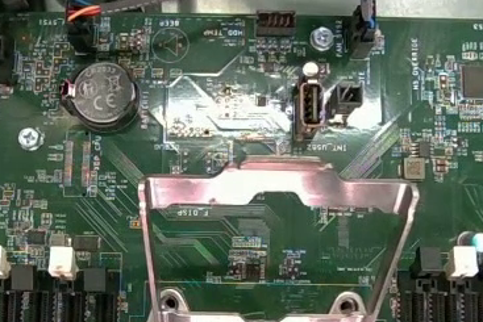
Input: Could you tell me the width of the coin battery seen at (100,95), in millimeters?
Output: roughly 21 millimeters
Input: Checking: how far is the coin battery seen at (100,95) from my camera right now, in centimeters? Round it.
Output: Maybe 16 centimeters.
